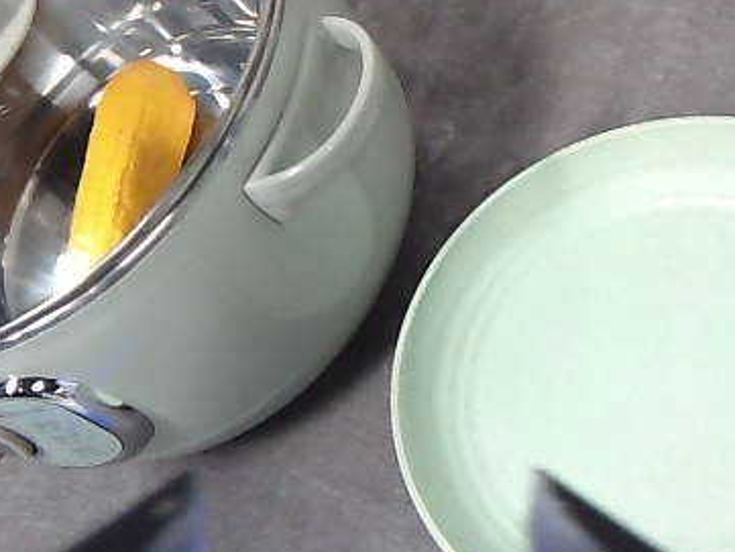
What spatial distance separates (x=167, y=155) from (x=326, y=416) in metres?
0.140

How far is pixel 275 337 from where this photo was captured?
358 millimetres

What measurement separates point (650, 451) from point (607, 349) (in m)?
0.044

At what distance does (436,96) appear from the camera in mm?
462

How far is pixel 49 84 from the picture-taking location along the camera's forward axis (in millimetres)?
441

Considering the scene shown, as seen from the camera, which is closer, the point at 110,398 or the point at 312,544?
the point at 110,398

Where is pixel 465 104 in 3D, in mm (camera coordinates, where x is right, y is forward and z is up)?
(48, 451, 83)

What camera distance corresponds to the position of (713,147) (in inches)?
14.03

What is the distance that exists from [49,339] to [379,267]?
138mm

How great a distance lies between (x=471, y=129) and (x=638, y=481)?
0.624 feet

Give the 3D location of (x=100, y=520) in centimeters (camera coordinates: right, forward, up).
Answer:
(-12.9, 43.9, -11.8)

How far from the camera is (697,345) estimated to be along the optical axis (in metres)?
0.341

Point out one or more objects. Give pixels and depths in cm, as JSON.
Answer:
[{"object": "plate", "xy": [697, 361], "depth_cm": 33.8}, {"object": "steamer", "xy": [210, 239], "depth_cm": 31.7}]

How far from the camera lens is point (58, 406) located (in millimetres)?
338

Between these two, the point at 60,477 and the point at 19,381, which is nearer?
the point at 19,381

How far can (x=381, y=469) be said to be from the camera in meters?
0.383

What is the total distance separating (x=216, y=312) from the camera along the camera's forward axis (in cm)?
33.5
